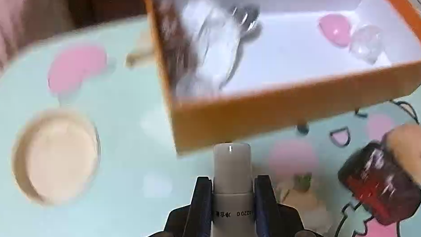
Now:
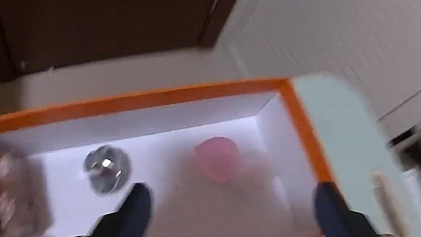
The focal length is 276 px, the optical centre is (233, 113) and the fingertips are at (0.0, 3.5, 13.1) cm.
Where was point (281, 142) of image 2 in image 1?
[386, 23]
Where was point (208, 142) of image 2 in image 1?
[326, 17]
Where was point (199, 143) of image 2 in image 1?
[318, 17]
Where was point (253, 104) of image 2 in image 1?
out of view
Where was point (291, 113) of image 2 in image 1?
out of view
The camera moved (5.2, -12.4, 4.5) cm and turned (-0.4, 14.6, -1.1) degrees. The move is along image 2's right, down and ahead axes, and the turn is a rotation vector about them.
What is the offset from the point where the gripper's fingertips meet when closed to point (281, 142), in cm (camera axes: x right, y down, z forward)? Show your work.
Match in image 1: (386, 23)
Lens distortion: too large to triangulate
Depth ≈ 24.2 cm
Right of the camera = (x - centre x) × depth / focal length = (281 - 233) × 24.2 / 276 = 4.2 cm
Down from the camera = (y - centre y) × depth / focal length = (142 - 113) × 24.2 / 276 = 2.5 cm
Offset = (right, down, depth) - fingertips = (4.2, 2.5, 24.2) - (0.0, 3.5, 13.1) = (4.2, -1.0, 11.1) cm
Between the fingers? no
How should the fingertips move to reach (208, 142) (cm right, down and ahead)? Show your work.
Match in image 1: (326, 17)
Lens distortion: too large to triangulate
Depth ≈ 22.8 cm
Right of the camera = (x - centre x) × depth / focal length = (208 - 233) × 22.8 / 276 = -2.1 cm
Down from the camera = (y - centre y) × depth / focal length = (142 - 113) × 22.8 / 276 = 2.4 cm
Offset = (right, down, depth) - fingertips = (-2.1, 2.4, 22.8) - (0.0, 3.5, 13.1) = (-2.1, -1.1, 9.7) cm
Between the fingers? no
